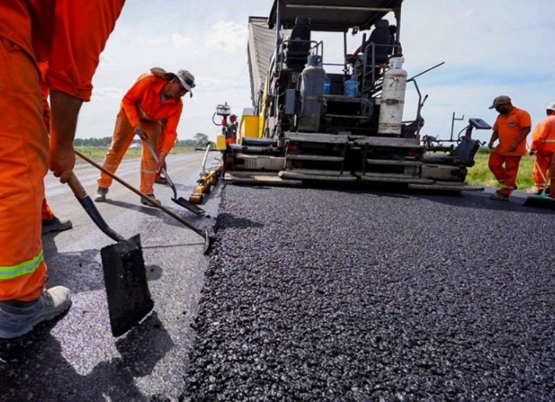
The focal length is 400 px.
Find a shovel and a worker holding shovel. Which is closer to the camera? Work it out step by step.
Shovel: at (118, 270), depth ≈ 193.0 cm
Worker holding shovel: at (147, 124), depth ≈ 445.0 cm
Compare the depths: 193.0 < 445.0
Closer: shovel
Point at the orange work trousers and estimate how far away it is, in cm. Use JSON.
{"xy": [123, 146], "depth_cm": 450.4}
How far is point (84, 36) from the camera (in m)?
1.763
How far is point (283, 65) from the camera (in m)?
6.040
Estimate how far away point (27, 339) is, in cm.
181.5
